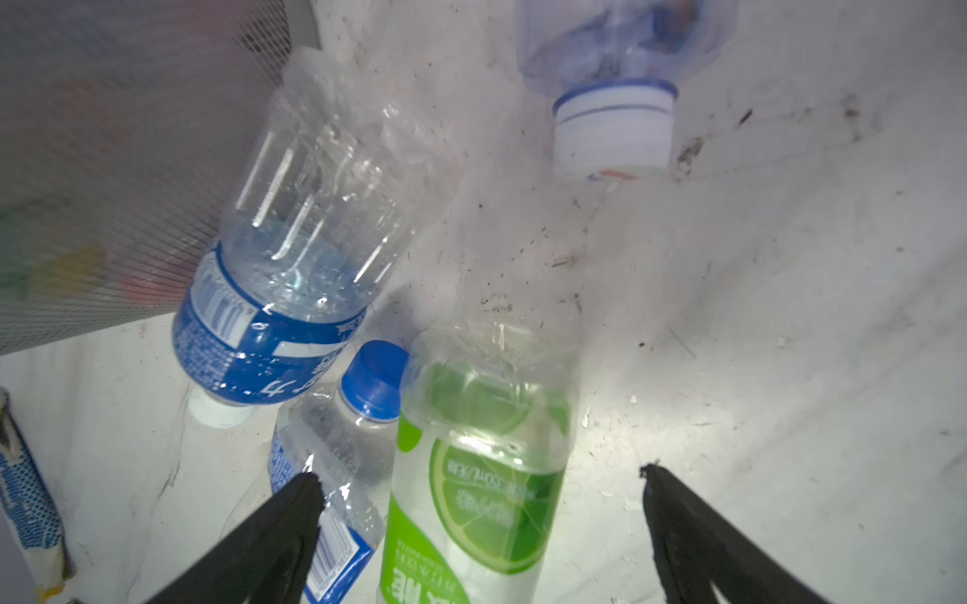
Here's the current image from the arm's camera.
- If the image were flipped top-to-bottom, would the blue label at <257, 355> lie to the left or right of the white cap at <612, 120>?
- left
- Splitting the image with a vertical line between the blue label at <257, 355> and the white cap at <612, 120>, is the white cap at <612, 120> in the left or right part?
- right
